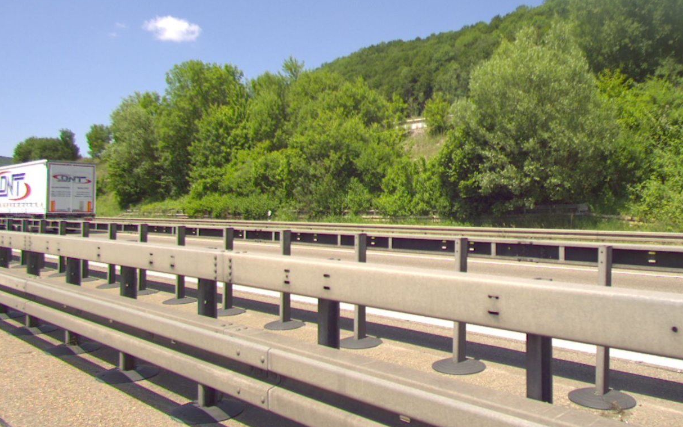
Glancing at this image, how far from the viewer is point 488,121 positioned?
86.4ft

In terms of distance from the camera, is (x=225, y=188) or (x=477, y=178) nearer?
(x=477, y=178)

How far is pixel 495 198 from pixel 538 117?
16.0 feet

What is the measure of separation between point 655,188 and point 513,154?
6360mm

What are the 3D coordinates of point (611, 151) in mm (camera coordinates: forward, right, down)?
(23362, 11855, -2630)

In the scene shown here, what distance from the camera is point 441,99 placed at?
1706 inches

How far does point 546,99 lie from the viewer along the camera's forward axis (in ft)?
76.3

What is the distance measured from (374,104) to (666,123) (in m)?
19.5

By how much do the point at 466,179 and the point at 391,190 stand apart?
5620 millimetres

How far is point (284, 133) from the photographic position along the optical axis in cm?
4563

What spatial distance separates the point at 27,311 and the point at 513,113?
20091 millimetres

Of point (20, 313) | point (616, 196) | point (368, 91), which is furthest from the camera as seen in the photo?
point (368, 91)

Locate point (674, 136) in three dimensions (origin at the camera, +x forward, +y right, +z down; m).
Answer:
(24.53, 15.58, -3.49)

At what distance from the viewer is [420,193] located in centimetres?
2961

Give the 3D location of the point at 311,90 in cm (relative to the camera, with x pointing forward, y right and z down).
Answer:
(4503, -227, -953)

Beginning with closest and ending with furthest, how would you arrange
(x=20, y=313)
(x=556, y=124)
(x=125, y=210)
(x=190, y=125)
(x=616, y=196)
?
(x=20, y=313) < (x=556, y=124) < (x=616, y=196) < (x=190, y=125) < (x=125, y=210)

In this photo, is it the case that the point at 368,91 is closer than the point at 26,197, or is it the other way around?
the point at 26,197

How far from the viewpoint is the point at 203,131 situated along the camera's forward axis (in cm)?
4595

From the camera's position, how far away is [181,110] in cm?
4850

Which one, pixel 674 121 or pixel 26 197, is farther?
pixel 26 197

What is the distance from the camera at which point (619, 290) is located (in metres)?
9.86

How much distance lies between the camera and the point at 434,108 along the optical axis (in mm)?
43364

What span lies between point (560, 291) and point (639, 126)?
66.5ft
